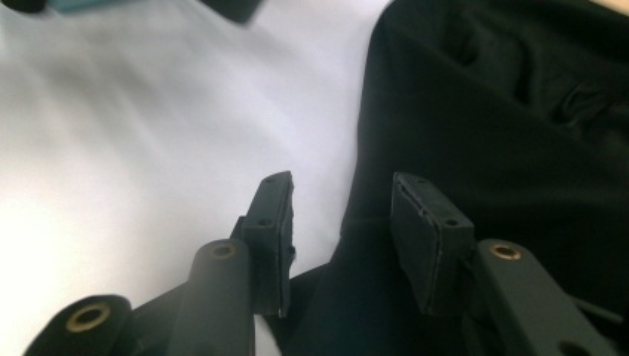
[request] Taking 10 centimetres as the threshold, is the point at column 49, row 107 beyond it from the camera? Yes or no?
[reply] yes
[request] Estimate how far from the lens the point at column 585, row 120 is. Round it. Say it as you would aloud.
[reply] nineteen centimetres
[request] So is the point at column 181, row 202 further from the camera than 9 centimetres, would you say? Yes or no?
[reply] yes
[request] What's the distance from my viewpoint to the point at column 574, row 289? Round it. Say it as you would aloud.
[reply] fourteen centimetres
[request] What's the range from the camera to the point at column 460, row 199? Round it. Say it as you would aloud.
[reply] sixteen centimetres
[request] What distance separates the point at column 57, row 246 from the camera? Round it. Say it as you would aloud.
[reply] fifteen centimetres
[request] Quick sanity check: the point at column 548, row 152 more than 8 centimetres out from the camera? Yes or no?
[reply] yes
